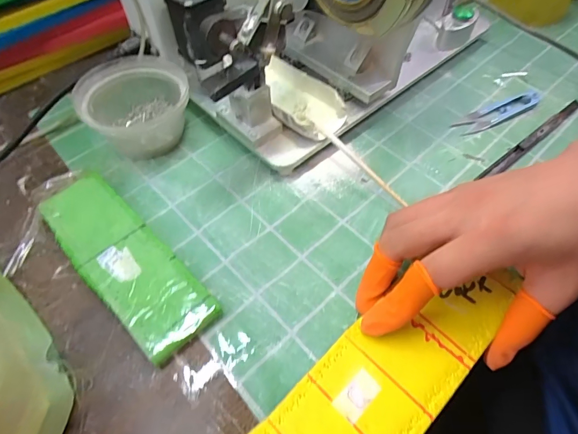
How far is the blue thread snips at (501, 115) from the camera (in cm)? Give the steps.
Endpoints: (453, 127), (536, 91)
True size ≈ 9.4 cm
Apparent size = √((536 - 453)² + (127 - 91)²) = 90 px
Focal length ≈ 370 px
Distance = focal length · true size / apparent size = 370 · 9.4 / 90 = 38.6 cm
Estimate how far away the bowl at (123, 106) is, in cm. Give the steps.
Endpoints: (71, 96), (189, 96)
True size ≈ 11.3 cm
Apparent size = 189 - 71 = 118 px
Distance = focal length · true size / apparent size = 370 · 11.3 / 118 = 35.4 cm
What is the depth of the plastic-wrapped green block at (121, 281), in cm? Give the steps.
Endpoints: (61, 190), (190, 339)
True size ≈ 15.4 cm
Apparent size = √((190 - 61)² + (339 - 190)²) = 197 px
Distance = focal length · true size / apparent size = 370 · 15.4 / 197 = 28.9 cm
